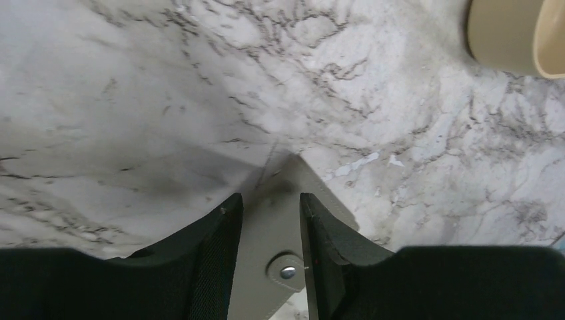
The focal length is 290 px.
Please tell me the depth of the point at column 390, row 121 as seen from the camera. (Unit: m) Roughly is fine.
Looks like 0.19m.

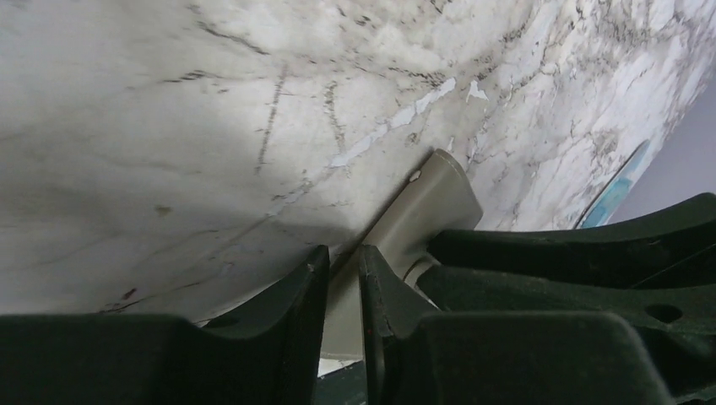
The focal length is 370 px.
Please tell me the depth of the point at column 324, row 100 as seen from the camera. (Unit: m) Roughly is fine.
Looks like 0.11m.

